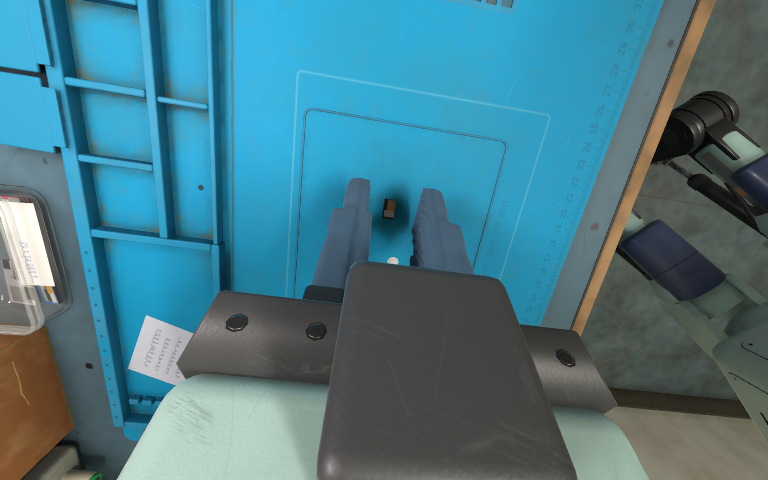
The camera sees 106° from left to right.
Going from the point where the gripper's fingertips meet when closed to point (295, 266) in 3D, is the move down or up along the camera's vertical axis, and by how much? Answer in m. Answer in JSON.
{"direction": "down", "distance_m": 0.035}

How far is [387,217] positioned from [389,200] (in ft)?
0.034

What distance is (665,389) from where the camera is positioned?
1.252 m

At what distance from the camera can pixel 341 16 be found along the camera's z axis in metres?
0.146

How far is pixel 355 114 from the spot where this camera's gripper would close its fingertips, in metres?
0.054

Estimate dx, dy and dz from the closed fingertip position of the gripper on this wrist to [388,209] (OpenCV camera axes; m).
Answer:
(-0.002, 0.000, 0.018)

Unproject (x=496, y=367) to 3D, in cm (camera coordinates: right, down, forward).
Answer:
(1.7, 1.9, 4.3)

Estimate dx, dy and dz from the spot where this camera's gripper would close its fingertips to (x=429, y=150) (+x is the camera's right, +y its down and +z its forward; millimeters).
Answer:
(22, -33, 11)

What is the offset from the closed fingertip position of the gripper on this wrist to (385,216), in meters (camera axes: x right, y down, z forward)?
(-0.004, 0.004, 0.019)

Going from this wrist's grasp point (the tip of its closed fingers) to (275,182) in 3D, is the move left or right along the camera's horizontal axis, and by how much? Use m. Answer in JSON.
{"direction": "left", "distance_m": 0.068}

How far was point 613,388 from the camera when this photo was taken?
1235 mm

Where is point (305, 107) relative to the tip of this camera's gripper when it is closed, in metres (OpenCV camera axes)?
(-0.047, -0.053, 0.001)

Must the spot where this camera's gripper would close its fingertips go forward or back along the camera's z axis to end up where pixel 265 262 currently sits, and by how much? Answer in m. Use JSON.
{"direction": "forward", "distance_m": 0.030}

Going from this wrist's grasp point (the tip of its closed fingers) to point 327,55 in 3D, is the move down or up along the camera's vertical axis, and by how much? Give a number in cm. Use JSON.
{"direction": "up", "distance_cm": 7.7}

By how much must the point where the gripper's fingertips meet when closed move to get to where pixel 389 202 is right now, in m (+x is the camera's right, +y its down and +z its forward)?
(-0.001, -0.004, 0.017)

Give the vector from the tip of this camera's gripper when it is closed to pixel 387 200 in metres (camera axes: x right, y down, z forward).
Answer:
(-0.002, -0.005, 0.016)

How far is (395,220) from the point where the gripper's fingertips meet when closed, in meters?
0.024

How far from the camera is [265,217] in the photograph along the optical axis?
177mm
